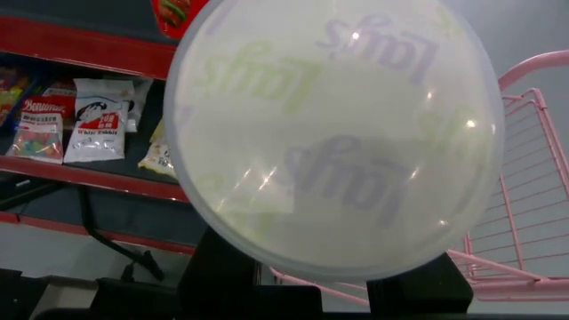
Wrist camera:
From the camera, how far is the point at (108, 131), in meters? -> 0.700
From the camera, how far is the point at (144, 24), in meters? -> 0.332
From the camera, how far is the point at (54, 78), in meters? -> 0.790
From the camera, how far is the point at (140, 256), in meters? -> 1.058
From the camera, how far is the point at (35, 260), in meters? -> 1.010
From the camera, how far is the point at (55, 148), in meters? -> 0.691
